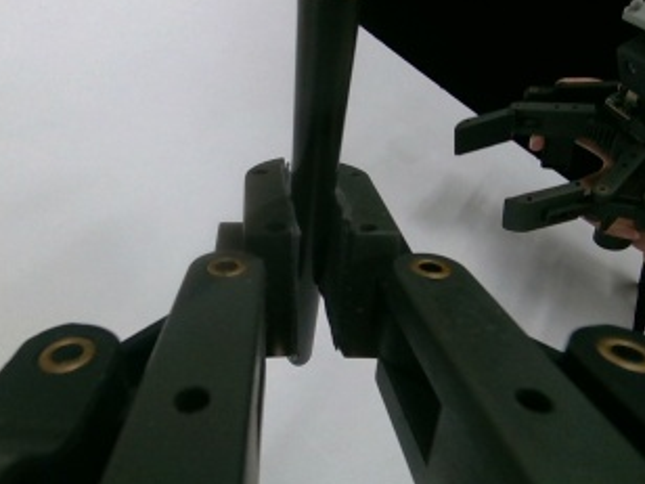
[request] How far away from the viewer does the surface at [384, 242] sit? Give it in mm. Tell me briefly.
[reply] That's 88 millimetres.
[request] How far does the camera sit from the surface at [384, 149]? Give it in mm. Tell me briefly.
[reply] Its depth is about 382 millimetres.
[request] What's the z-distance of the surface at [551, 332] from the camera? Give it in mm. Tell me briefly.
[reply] Close to 330 millimetres.
